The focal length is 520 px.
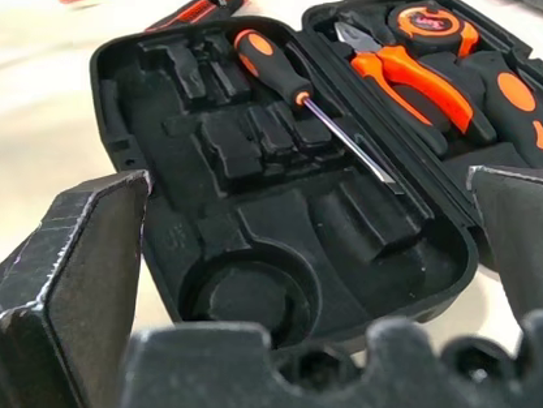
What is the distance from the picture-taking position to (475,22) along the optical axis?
1.244 ft

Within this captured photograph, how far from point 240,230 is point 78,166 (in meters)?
0.110

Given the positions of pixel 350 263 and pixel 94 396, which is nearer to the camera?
pixel 94 396

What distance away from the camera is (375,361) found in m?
0.049

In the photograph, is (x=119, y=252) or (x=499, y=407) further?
(x=119, y=252)

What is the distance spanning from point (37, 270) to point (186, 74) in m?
0.280

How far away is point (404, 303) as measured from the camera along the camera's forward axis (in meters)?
0.225

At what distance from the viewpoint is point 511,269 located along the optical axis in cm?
8.8

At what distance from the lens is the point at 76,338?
6.4cm

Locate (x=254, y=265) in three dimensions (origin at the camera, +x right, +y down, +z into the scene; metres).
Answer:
(-0.008, 0.027, 0.234)

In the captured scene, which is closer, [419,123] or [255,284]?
[255,284]

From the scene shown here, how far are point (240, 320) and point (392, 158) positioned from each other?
0.397 feet

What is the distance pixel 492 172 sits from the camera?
0.091 m

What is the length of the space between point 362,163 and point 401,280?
0.065 m

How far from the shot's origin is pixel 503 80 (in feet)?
1.068

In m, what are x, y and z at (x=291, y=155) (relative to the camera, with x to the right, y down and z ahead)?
(0.011, -0.027, 0.280)

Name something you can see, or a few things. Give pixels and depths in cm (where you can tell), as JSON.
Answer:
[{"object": "orange-and-black utility knife", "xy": [201, 5]}, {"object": "black-and-orange screwdriver", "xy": [267, 64], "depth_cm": 33.0}]

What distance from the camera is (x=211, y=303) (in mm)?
219
